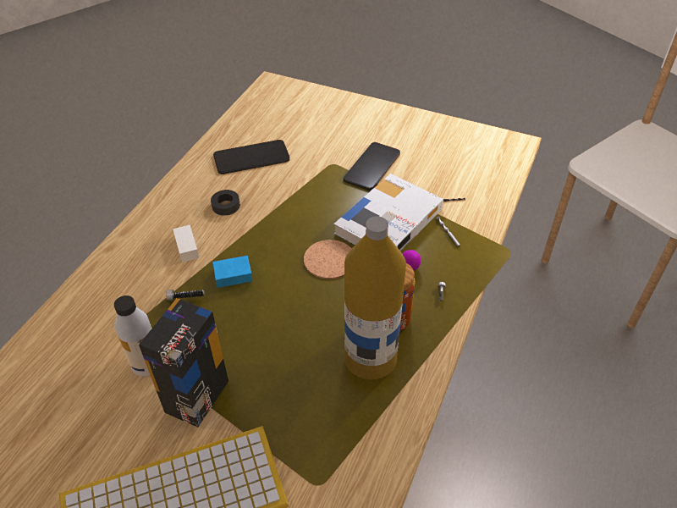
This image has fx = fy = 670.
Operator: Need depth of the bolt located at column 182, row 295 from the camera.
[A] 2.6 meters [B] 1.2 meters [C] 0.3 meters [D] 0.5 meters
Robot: [B]
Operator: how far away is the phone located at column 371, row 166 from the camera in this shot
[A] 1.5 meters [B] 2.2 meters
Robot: [A]
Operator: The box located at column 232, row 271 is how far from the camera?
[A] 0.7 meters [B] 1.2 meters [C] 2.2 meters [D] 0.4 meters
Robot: [B]
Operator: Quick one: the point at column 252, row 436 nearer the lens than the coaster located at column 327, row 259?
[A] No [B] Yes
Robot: [B]
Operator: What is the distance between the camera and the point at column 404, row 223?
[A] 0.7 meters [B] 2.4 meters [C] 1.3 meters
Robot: [C]
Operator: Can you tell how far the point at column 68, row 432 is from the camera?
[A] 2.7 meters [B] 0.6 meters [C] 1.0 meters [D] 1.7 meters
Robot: [C]
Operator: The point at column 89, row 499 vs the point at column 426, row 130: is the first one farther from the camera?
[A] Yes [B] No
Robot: [B]
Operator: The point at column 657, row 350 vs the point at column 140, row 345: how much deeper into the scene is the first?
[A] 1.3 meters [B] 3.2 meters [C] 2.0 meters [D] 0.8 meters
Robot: [A]
